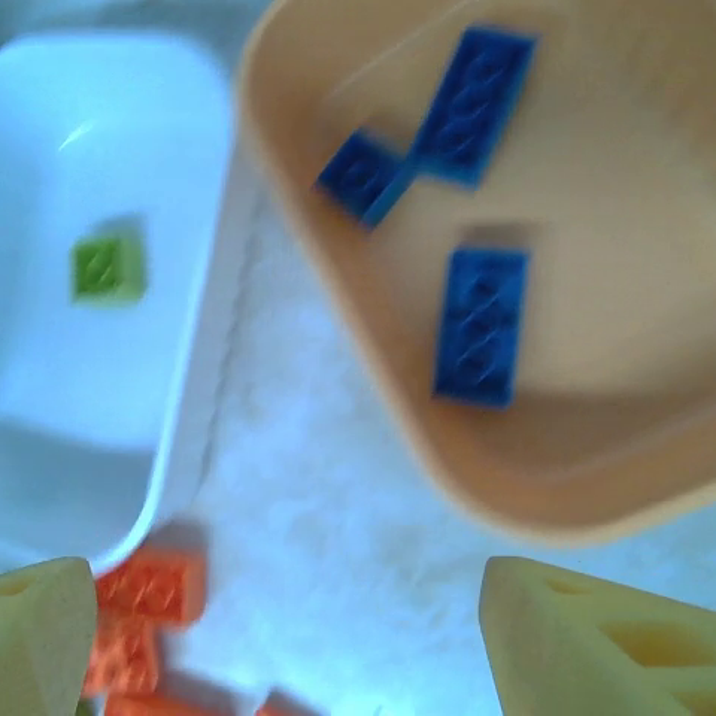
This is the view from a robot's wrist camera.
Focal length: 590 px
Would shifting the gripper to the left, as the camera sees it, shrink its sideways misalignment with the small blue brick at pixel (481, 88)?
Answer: no
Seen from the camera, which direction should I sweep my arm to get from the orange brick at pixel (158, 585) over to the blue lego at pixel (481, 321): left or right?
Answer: right
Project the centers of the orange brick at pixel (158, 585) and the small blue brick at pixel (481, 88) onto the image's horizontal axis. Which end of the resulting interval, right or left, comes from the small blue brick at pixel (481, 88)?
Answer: right
